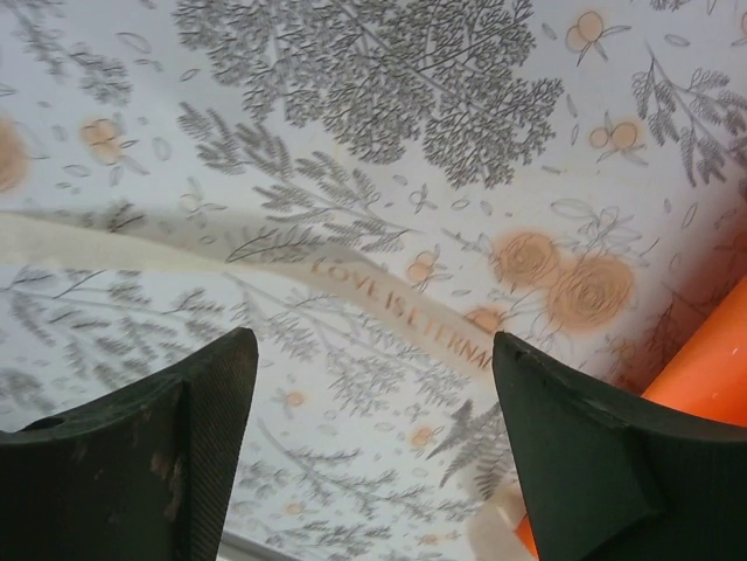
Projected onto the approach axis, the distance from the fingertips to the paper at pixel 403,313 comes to 5 centimetres.
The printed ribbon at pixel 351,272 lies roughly 7 centimetres from the fingertips.
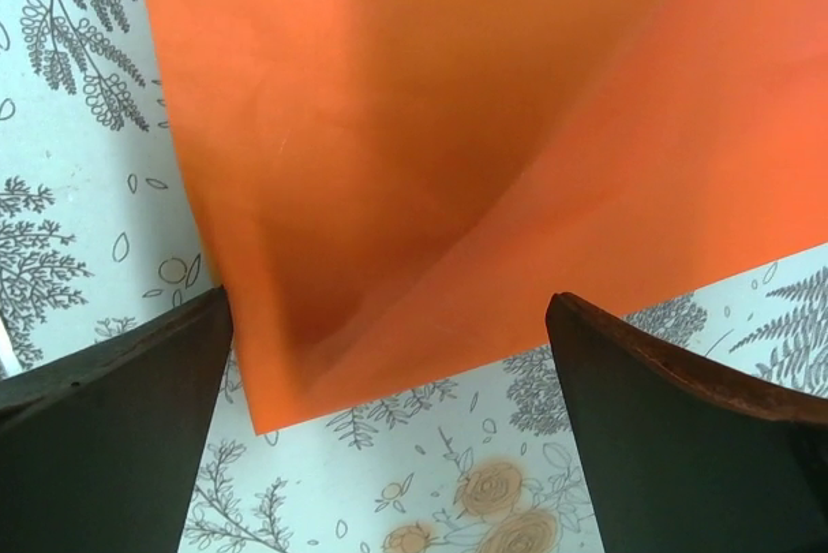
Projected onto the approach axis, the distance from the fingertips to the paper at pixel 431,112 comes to 4 centimetres.
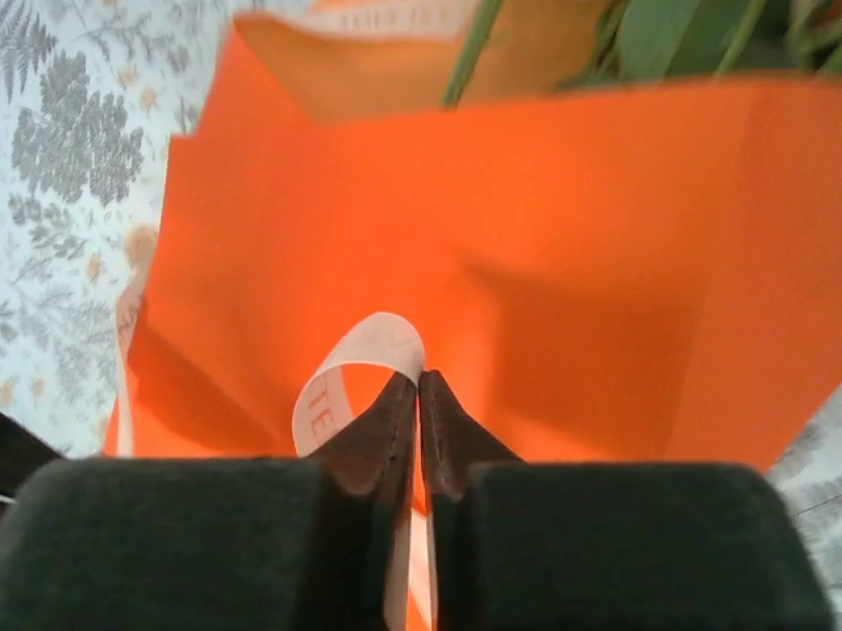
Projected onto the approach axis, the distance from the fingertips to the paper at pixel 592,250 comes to 3 centimetres.
